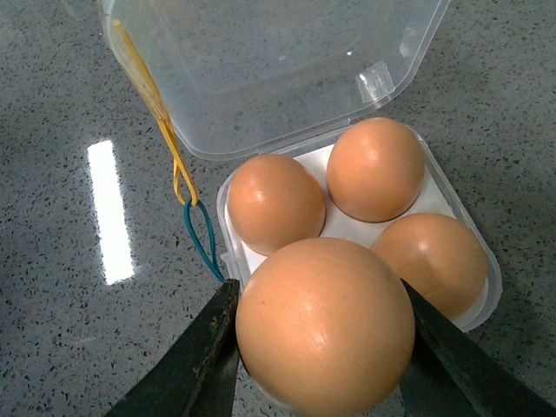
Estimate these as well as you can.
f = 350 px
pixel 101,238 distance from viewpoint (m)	0.196
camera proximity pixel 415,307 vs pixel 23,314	pixel 415,307
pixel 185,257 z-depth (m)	0.185
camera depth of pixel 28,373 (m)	0.170
